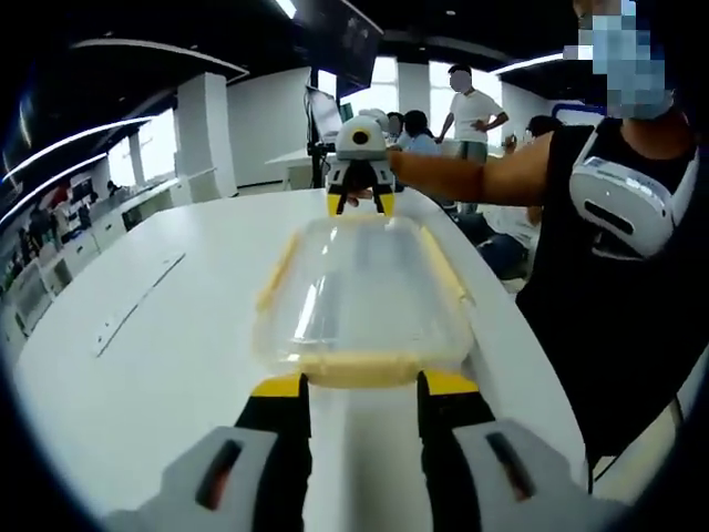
Prompt: What is the distance between the camera and point (374,374) (centimeters)? Digits only.
Response: 11.2

Prompt: Identify the one closer to the camera: point (362,95) or point (384,316).
Response: point (384,316)

Prompt: How far back from the lens is point (499,282) (centimeters)? Digits only.
Response: 29.4

Prompt: Checking: how far is point (443,106) from my camera right now (centimeters)? Digits only.
Response: 390.0

Prompt: Along the viewing direction, how far away is point (396,361) (centimeters)? Digits only.
Response: 11.1

Prompt: how far point (499,282) from point (374,374)
Answer in centimeters. Digits only.
Response: 26.7

Prompt: Point (380,272) is how far from the camera (centimeters)? Digits only.
Response: 25.1

Prompt: Let me check the distance from point (396,361) to point (380,272). Answer in centimeters. Digits only.
Response: 14.7

